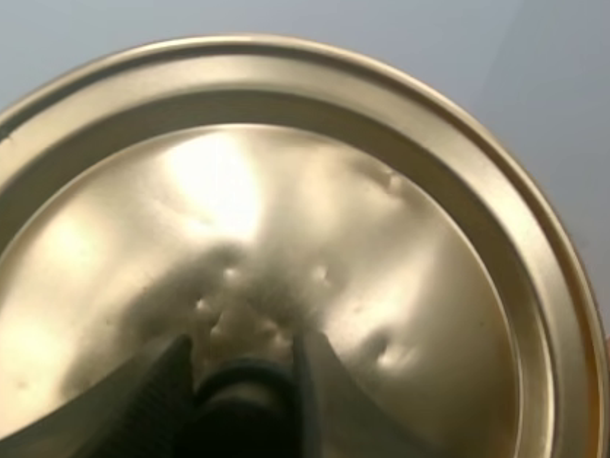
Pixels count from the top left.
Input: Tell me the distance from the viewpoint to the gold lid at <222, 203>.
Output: The depth is 14.5 cm.
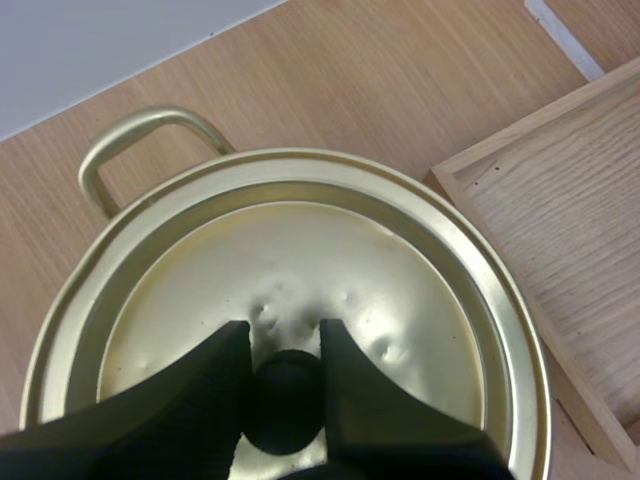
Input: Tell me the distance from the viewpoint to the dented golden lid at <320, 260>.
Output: The depth is 13.8 cm.
